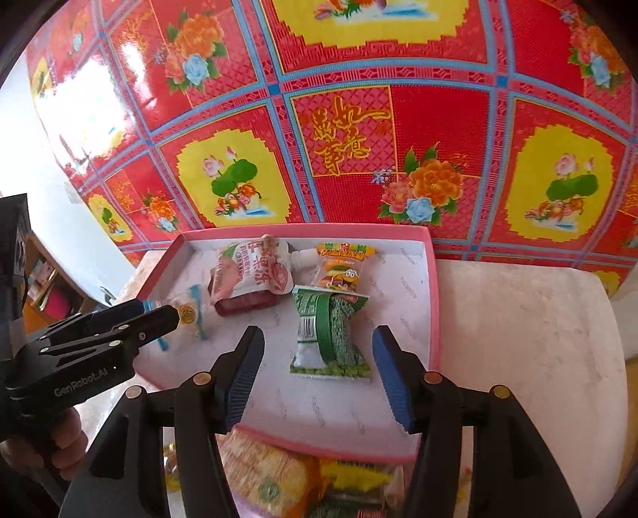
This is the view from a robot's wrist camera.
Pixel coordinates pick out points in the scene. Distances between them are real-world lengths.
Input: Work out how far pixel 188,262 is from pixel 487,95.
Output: Looks like 0.335 m.
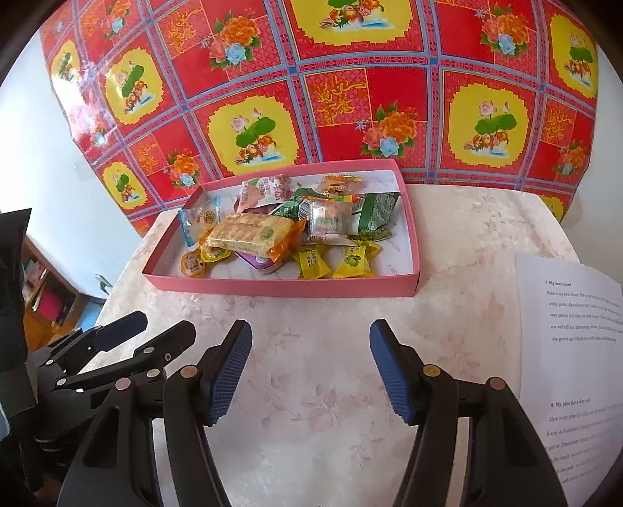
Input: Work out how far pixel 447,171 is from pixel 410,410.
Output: Looks like 0.288 m.
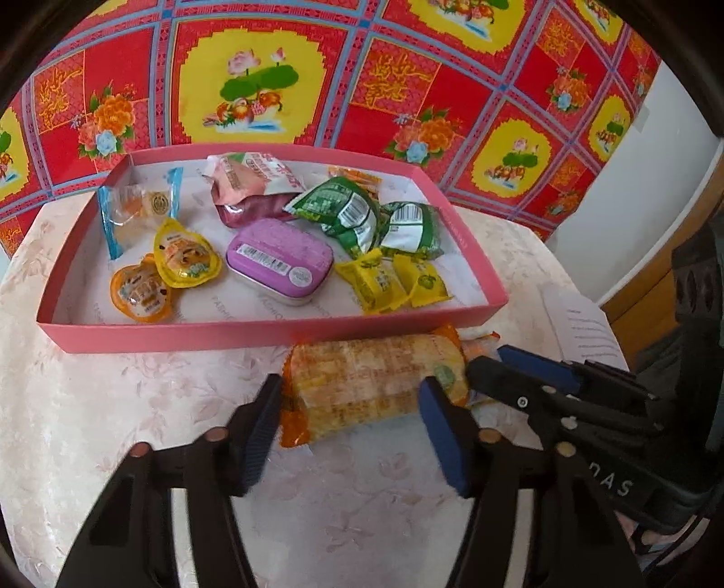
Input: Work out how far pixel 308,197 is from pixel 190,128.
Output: Looks like 0.129 m.
